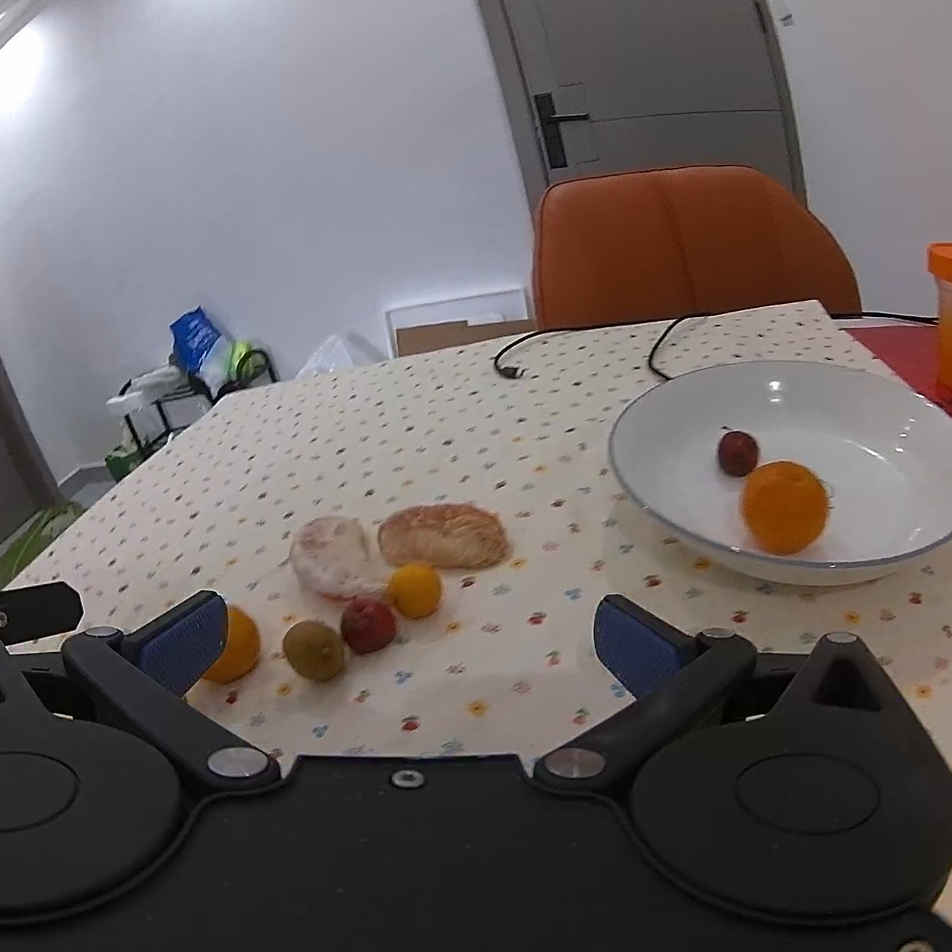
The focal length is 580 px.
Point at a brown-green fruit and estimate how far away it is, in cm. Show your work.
Location: (313, 650)
Endpoints: (291, 627), (340, 675)
Size in the image = sqrt((340 - 291)^2 + (675 - 627)^2) = 69 px
Physical size ≈ 2.9 cm
Distance = focal length * physical size / size in the image = 580 * 2.9 / 69 = 24.4 cm
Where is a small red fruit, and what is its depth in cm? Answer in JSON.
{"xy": [736, 452], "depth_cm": 27.4}
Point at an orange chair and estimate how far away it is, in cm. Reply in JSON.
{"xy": [693, 245], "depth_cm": 65.9}
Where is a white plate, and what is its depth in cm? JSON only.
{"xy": [854, 422], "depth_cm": 27.0}
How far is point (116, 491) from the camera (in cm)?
49.9
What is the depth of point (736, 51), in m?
1.151
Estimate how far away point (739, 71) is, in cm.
118.1
